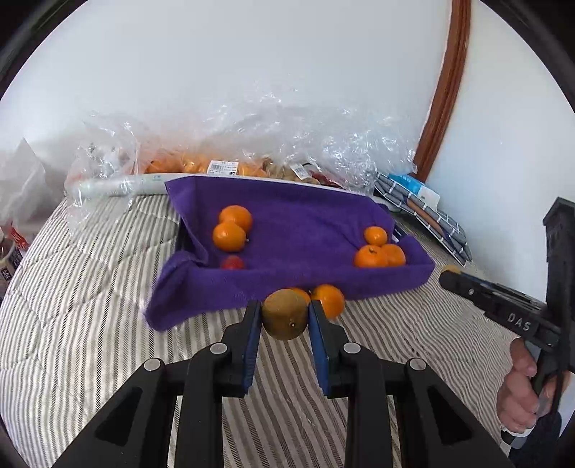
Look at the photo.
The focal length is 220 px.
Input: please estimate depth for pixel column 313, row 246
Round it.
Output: 29 cm
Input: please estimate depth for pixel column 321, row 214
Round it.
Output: 35 cm
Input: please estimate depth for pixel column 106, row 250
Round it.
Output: 20 cm
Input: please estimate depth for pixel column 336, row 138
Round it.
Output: 44 cm
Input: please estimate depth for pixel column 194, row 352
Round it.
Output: 15 cm
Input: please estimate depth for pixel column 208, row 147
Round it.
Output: 39 cm
